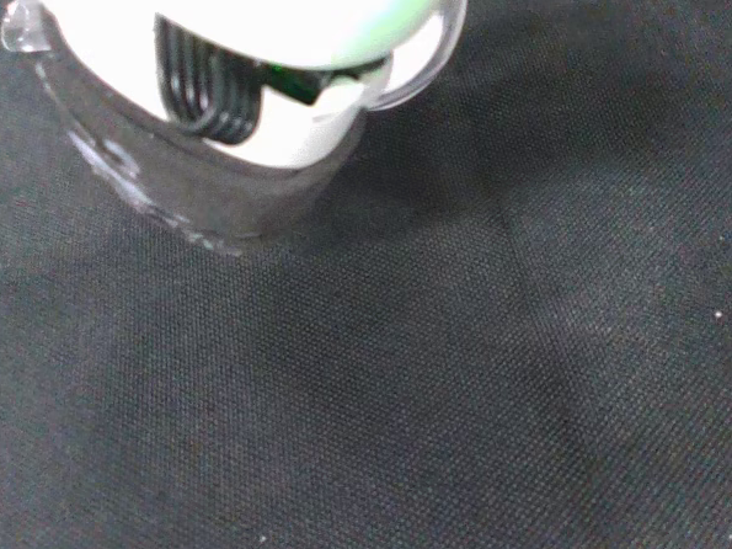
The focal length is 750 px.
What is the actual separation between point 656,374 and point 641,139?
1.86 inches

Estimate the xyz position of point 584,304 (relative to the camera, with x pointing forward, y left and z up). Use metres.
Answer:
(0.122, -0.035, -0.005)

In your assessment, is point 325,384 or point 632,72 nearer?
point 325,384

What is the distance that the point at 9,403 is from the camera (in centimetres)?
12.5

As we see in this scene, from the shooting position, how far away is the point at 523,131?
14.3cm

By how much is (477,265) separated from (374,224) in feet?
0.067

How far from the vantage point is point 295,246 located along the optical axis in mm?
135

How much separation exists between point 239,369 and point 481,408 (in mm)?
40

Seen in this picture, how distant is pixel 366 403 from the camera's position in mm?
118

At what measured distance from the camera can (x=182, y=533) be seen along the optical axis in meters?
0.111

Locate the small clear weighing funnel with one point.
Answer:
[161, 197]

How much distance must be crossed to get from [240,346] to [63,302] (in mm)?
35

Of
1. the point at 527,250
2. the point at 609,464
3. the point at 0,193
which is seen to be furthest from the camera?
the point at 0,193

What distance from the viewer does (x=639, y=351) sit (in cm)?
11.7

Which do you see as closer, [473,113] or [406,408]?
[406,408]

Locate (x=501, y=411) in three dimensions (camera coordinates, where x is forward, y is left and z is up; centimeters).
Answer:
(11.4, -2.1, -2.1)

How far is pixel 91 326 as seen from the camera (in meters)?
0.131

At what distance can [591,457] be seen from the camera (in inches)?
4.30

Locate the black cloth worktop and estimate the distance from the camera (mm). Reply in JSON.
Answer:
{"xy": [532, 376], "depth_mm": 117}
